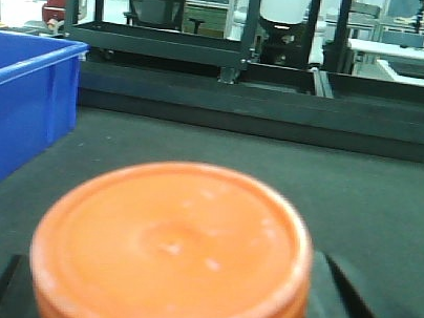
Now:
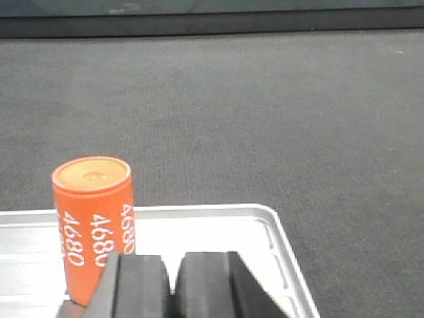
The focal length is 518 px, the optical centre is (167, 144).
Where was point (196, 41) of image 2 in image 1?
[309, 153]
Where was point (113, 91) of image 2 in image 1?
hidden
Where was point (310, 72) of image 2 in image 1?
[412, 217]
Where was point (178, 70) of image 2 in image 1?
[288, 186]
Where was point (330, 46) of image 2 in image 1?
out of view
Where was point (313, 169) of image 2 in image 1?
out of view
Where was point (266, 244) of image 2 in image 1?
out of view
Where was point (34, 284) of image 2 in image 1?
out of view
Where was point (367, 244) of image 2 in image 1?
out of view
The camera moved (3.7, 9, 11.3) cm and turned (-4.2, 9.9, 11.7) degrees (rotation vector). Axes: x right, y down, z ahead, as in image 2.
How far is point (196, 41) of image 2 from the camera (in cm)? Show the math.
Same point in image 1: (309, 153)
Lens distortion: small
Corrected for the turn = (309, 153) rotated by (4.2, -9.9, -11.7) degrees = (212, 96)
Disparity in y = 96 - 41 = 55 px
Pixels from centre = 96 - 144 = -48 px
Depth = (focal length * move down - pixels from centre * move ahead) / disparity = (518 * 9 - (-48) * 11.3) / 55 = (4662 - (-542.4)) / 55 = 5204.4 / 55 = 94.6 cm
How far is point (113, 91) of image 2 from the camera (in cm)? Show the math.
Same point in image 1: hidden, so can't triangulate
Depth by eye ~ 69.6 cm
